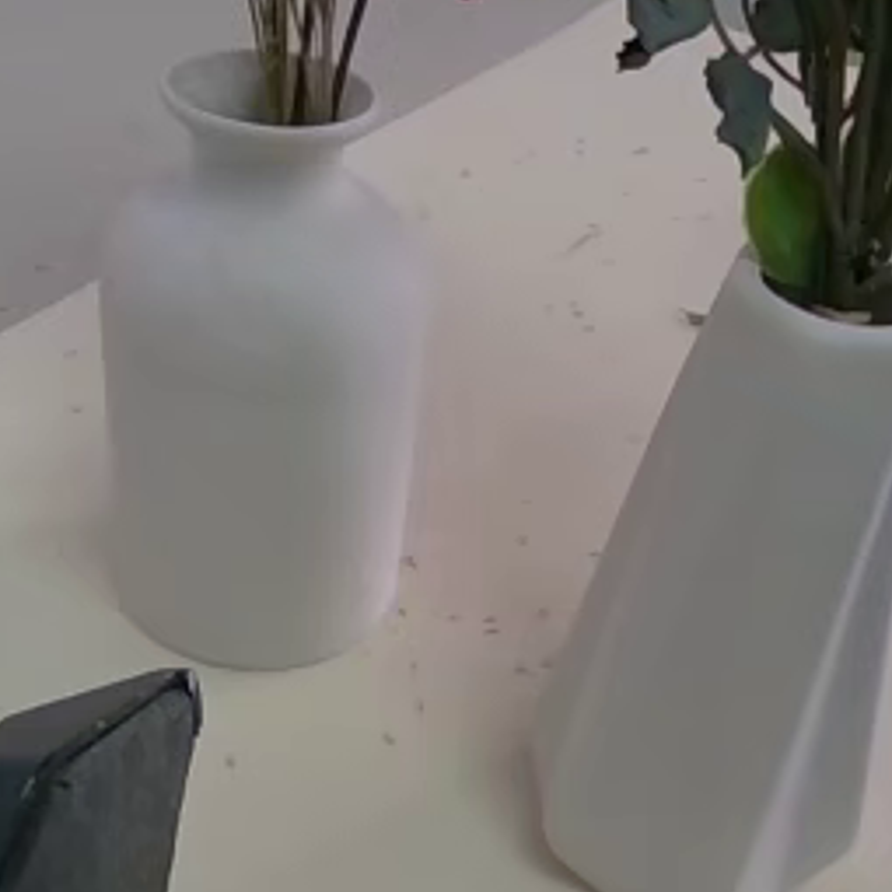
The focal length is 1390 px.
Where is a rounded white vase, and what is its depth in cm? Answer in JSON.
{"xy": [257, 271], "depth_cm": 28.6}
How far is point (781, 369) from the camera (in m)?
0.240
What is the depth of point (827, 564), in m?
0.255
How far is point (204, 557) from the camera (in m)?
0.330
